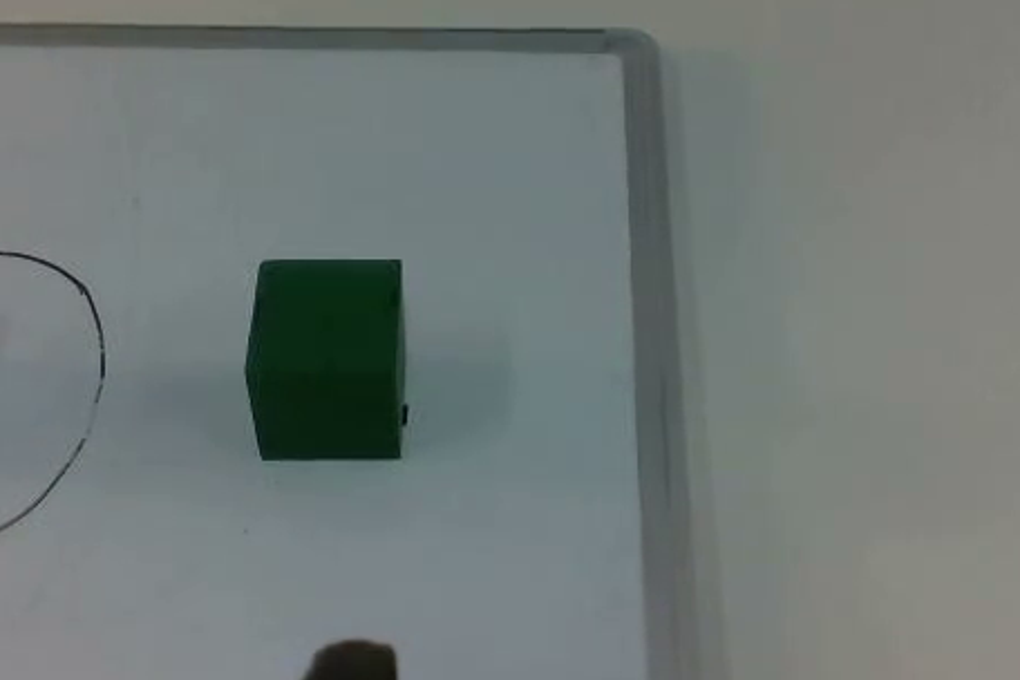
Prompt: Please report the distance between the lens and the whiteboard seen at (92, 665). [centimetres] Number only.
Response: 42.5

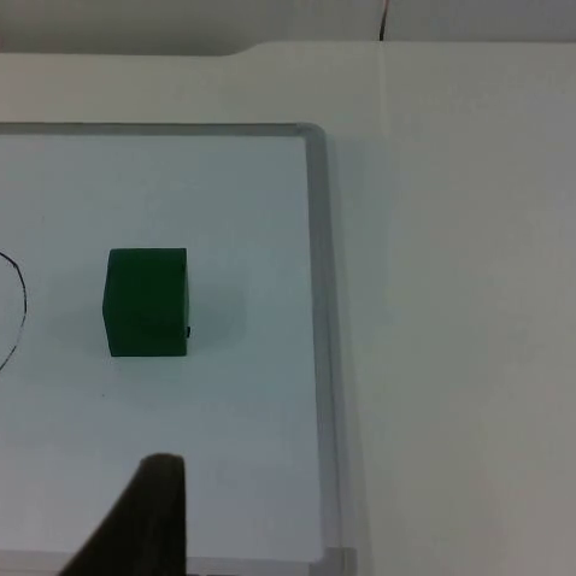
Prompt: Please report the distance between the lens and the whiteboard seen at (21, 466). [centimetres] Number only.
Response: 42.5

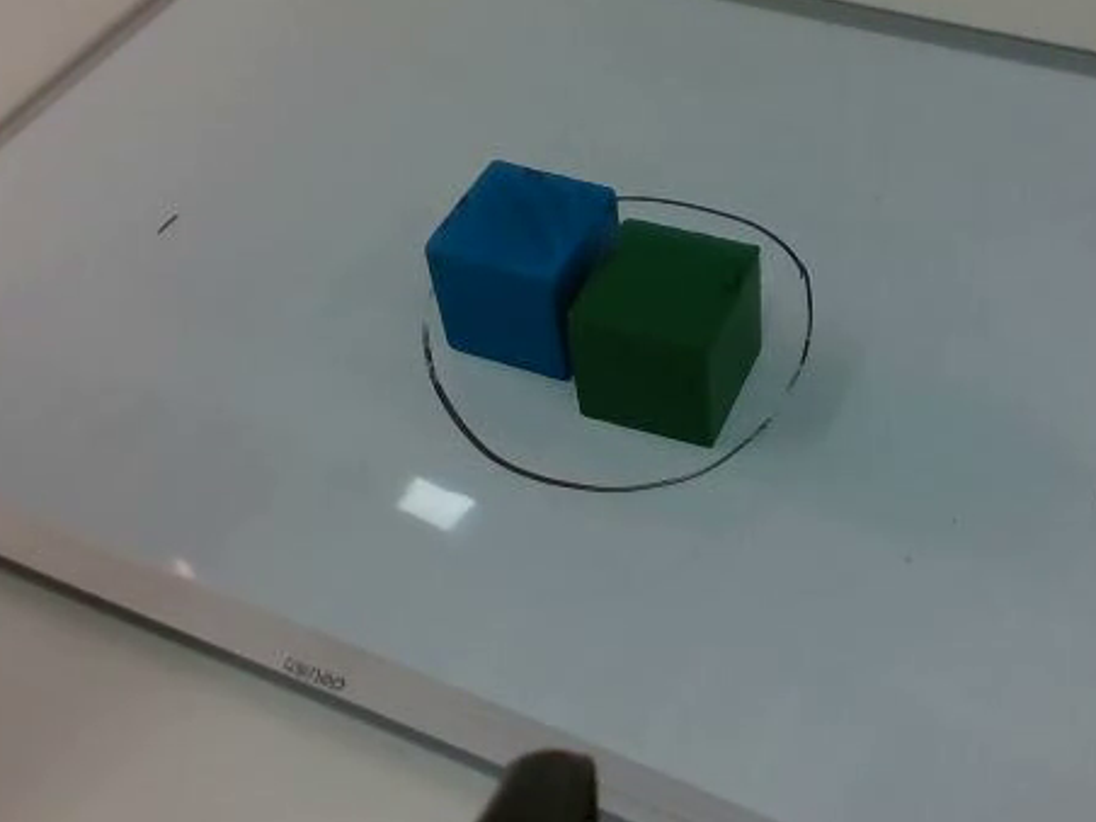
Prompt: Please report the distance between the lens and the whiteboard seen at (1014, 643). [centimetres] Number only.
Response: 44.0

